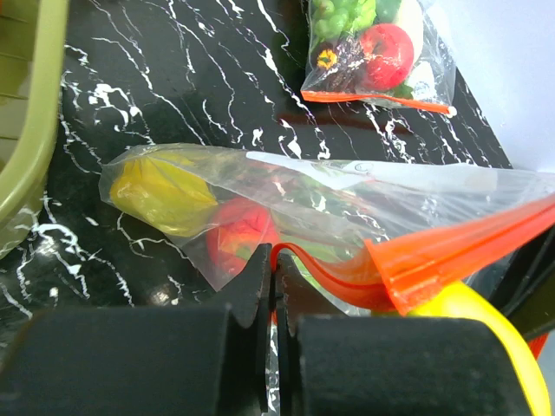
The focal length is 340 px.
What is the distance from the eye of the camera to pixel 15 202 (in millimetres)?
114

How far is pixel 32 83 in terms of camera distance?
122 mm

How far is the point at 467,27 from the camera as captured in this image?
0.617 metres

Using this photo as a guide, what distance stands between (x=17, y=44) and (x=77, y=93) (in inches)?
1.92

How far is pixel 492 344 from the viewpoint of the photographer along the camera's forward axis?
3.3cm

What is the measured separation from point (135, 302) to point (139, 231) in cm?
5.8

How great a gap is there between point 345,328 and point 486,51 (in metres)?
0.756

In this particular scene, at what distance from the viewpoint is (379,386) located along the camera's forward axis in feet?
0.114

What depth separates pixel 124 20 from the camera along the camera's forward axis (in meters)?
0.322

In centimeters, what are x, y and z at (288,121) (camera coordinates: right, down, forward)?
(1.1, -10.4, 39.4)

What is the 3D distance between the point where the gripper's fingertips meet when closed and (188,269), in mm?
176

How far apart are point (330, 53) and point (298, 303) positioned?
1.166 ft

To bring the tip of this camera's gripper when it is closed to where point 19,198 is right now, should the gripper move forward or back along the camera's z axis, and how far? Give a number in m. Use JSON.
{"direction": "back", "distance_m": 0.034}

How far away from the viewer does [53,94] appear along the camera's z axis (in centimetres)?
12.5

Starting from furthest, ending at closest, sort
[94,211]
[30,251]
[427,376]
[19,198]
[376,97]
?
1. [376,97]
2. [94,211]
3. [30,251]
4. [19,198]
5. [427,376]

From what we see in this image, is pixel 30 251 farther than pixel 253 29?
No

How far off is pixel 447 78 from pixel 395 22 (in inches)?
4.51

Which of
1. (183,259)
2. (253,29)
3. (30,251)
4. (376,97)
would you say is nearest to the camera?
(30,251)

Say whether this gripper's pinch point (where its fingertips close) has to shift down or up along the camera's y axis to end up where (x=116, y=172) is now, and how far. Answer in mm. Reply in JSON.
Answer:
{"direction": "up", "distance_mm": 52}

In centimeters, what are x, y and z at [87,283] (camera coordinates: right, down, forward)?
(-15.0, 5.7, 26.2)

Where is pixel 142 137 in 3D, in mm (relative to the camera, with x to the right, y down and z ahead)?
(-124, -67, 307)

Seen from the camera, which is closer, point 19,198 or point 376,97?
point 19,198

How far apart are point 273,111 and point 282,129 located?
2.3cm

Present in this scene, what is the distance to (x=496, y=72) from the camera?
2.055ft

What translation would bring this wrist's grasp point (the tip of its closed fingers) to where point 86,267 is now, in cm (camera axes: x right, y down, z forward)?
(-15.0, 2.5, 11.5)

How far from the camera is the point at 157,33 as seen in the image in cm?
33.6

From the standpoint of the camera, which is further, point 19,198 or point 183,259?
point 183,259
